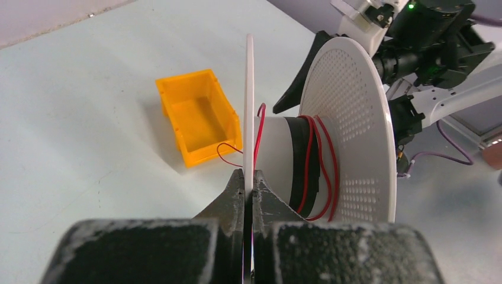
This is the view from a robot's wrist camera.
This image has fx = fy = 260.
How far from the white perforated spool at (344, 94) is the orange bin at (198, 109)? Give it in cm.

Approx. 45.5 centimeters.

What is the longest dimension of the orange bin? Give it in cm.

Approx. 18.0 centimeters.

Given the orange bin and the white perforated spool, return the one farther from the camera.

The orange bin.

Do you know how wide the orange bin is? Give it in cm.

Approx. 11.7 centimeters.

